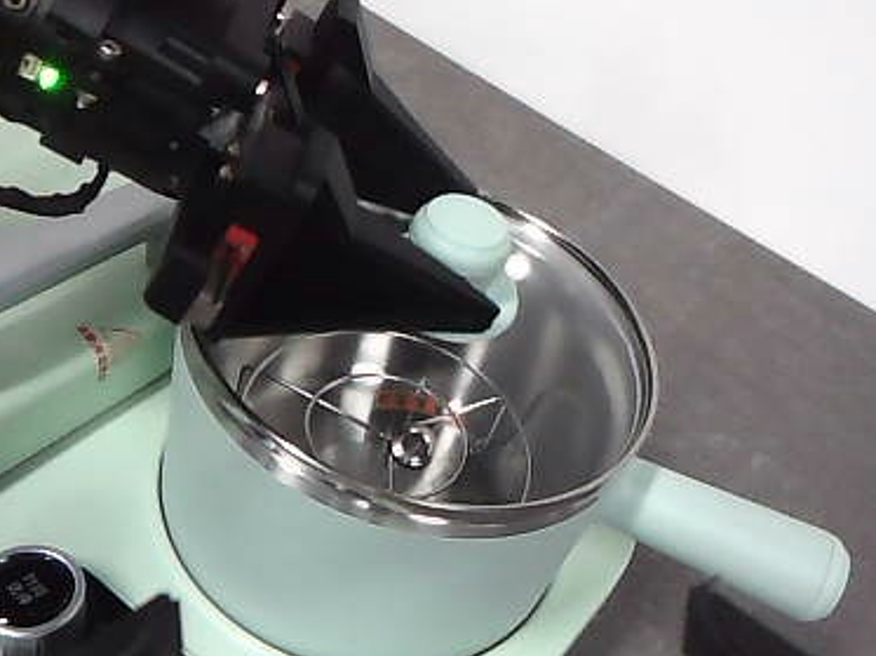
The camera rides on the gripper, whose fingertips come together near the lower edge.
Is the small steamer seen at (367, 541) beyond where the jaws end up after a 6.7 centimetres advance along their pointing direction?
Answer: Yep
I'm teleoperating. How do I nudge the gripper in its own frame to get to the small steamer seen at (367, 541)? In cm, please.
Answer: 1.9 centimetres to the left, 8.1 centimetres down and 15.8 centimetres forward
